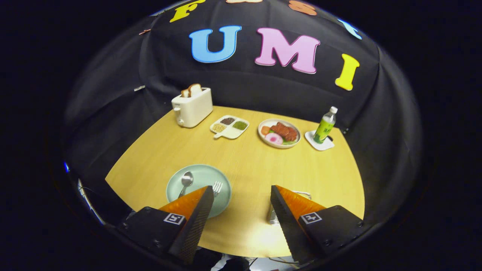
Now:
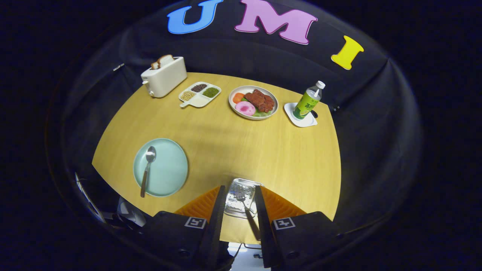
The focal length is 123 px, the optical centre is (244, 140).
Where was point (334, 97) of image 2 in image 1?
[343, 120]
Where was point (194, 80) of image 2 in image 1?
[221, 114]
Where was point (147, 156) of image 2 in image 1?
[183, 180]
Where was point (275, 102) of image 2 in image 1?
[297, 132]
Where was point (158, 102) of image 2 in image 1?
[187, 131]
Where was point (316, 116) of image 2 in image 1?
[332, 140]
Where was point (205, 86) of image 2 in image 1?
[233, 119]
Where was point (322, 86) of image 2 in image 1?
[335, 110]
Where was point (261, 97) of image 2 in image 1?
[285, 128]
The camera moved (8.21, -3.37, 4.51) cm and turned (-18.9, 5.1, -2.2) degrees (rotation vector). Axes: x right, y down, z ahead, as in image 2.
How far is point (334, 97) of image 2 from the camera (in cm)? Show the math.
In image 1: (343, 120)
Lens distortion: too large to triangulate
Depth: about 62.9 cm
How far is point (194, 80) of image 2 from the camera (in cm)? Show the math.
In image 1: (221, 114)
Lens distortion: too large to triangulate
Depth: about 56.0 cm
